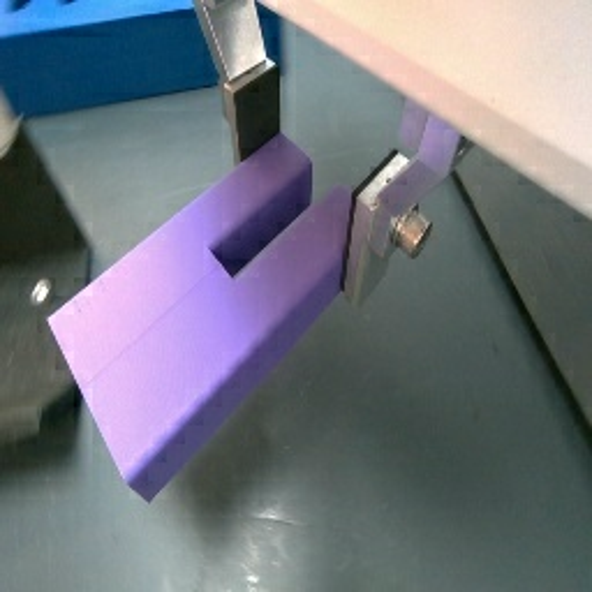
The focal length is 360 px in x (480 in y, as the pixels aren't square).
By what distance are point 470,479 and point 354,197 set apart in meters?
0.127

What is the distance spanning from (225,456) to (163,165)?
172 millimetres

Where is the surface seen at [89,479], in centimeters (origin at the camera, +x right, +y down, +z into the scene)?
(-9.8, 6.8, 17.6)

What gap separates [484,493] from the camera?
170mm

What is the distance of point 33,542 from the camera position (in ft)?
0.541

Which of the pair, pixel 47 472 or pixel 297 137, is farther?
pixel 297 137

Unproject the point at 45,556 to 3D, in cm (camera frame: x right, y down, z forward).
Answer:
(-11.1, 8.9, 16.2)

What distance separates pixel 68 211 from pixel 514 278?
0.263 m

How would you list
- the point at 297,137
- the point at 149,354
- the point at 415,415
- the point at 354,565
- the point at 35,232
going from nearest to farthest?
the point at 149,354
the point at 354,565
the point at 415,415
the point at 35,232
the point at 297,137

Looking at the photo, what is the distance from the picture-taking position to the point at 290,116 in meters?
0.290

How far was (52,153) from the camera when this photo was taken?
0.277 metres

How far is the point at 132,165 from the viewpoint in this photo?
0.883 feet

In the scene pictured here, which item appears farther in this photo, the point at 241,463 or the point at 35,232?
the point at 35,232

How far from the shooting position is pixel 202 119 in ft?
0.953

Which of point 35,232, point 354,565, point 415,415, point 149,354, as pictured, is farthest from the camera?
point 35,232

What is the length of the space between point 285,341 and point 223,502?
81mm

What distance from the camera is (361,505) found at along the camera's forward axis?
0.554 ft

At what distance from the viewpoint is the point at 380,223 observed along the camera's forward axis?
0.368ft

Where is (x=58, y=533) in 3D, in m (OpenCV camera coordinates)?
(-0.107, 0.083, 0.166)

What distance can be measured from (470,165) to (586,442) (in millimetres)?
139

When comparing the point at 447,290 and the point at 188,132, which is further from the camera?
the point at 188,132

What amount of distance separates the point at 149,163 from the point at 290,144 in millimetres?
159

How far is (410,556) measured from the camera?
16.0 centimetres
